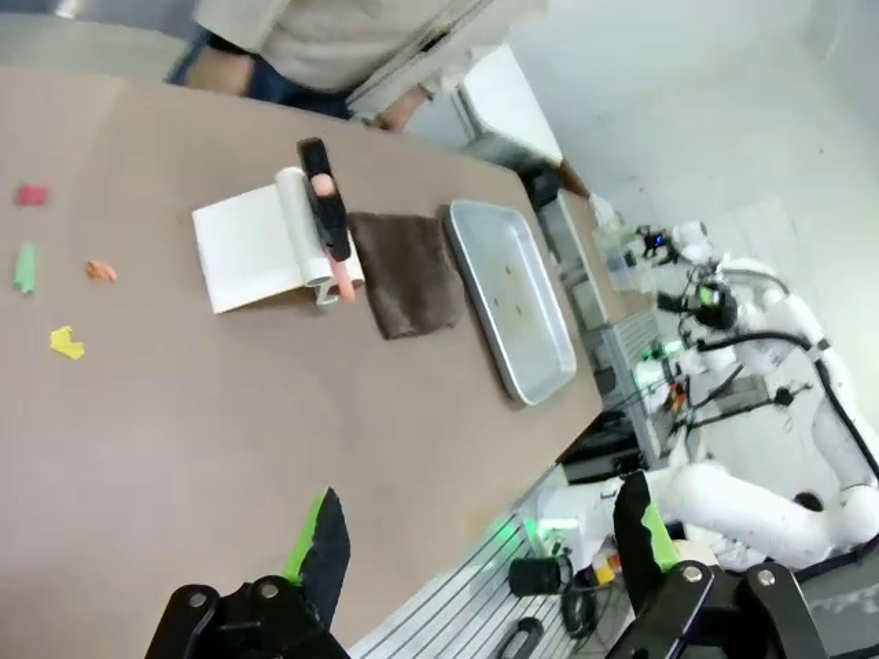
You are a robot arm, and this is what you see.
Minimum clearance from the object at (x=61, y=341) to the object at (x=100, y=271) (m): 0.05m
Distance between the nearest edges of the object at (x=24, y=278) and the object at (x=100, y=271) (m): 0.05m
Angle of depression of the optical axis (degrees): 34 deg
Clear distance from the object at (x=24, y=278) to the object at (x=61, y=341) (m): 0.03m
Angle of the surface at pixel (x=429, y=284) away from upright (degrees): 84 deg
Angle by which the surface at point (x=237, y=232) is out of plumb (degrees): 42 deg
